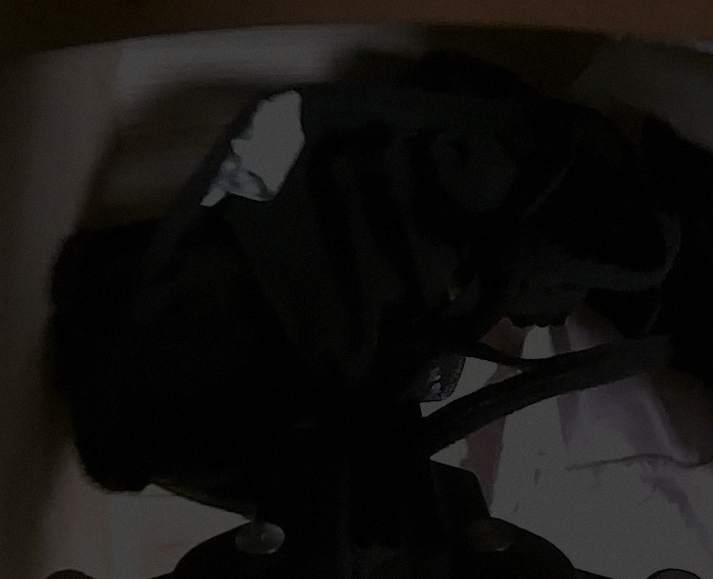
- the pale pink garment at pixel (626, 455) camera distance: 5.0 inches
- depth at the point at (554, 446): 5.0 inches
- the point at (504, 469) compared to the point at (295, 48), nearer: the point at (504, 469)
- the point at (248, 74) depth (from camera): 6.9 inches
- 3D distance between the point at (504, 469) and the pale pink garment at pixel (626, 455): 1.2 inches
